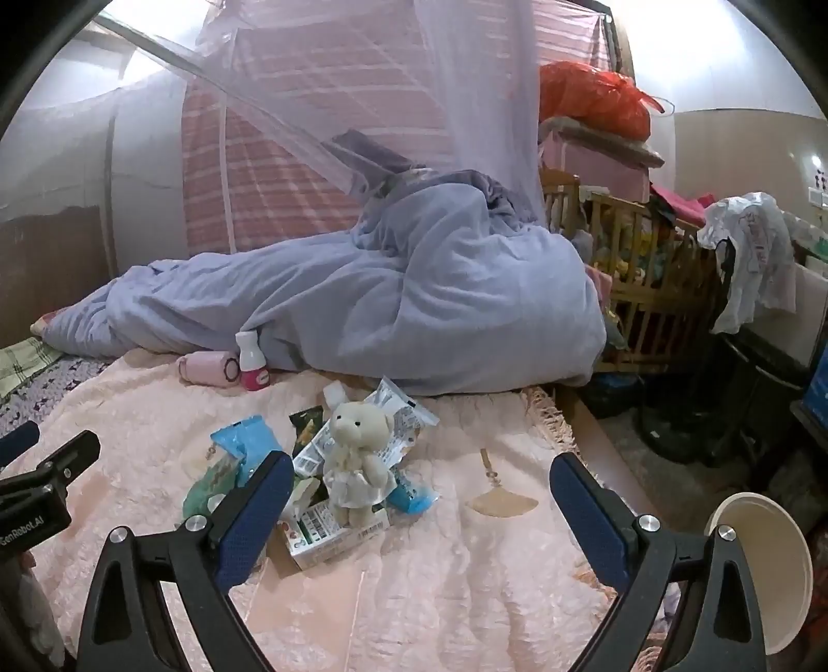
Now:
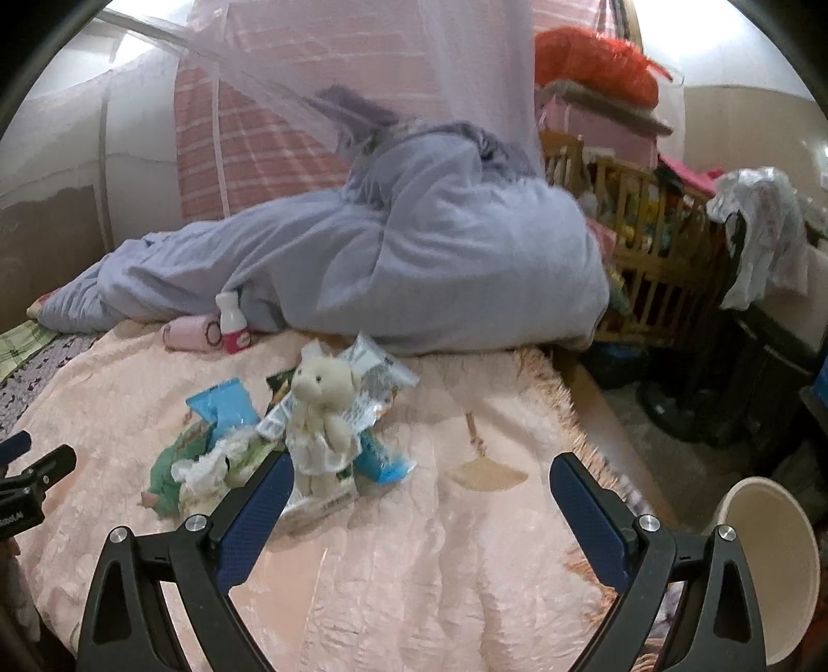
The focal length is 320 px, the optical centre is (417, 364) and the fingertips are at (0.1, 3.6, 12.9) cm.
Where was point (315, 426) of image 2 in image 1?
[355, 465]
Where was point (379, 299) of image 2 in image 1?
[400, 345]
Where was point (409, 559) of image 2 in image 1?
[440, 577]
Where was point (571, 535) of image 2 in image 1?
[577, 549]
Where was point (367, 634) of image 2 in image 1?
[409, 643]
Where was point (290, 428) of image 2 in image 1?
[328, 466]
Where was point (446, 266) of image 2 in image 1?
[463, 317]
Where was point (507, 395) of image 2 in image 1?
[516, 432]
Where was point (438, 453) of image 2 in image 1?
[458, 485]
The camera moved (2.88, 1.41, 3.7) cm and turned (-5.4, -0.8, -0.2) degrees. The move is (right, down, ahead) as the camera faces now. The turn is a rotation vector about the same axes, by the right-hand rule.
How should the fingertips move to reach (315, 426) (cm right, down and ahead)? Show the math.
Same point in image 1: (355, 465)
Lens distortion: small
Corrected for the turn = (355, 465) rotated by (5.4, 0.8, 0.2) degrees = (361, 432)
Shift in x = 361 − 315 = 46 px
Pixels from centre = 361 − 417 = -56 px
Depth = (focal length × move right − pixels from centre × move ahead) / shift = (320 × 2.88 − (-56) × 3.7) / 46 = (921.6 − (-207.2)) / 46 = 1128.8 / 46 = 24.5 cm
Right of the camera ≈ -8.2 cm
Down from the camera ≈ 5.0 cm
Offset = (right, down, depth) − fingertips = (-8.2, 5.0, 24.5) − (0.1, 3.6, 12.9) = (-8.3, 1.4, 11.6) cm
Between the fingers? no
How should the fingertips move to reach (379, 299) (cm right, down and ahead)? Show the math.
Same point in image 1: (400, 345)
Lens distortion: too large to triangulate
Estimated depth ≈ 35.6 cm
Right of the camera ≈ -4.4 cm
Down from the camera ≈ -7.4 cm
Offset = (right, down, depth) − fingertips = (-4.4, -7.4, 35.6) − (0.1, 3.6, 12.9) = (-4.5, -11.0, 22.7) cm
Between the fingers? no
